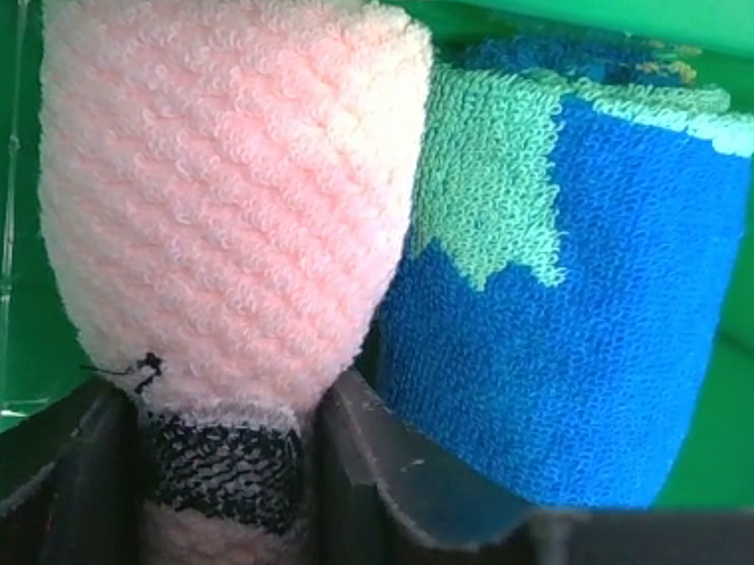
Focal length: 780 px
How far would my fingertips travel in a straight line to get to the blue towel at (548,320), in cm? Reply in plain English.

My estimate: 5.9 cm.

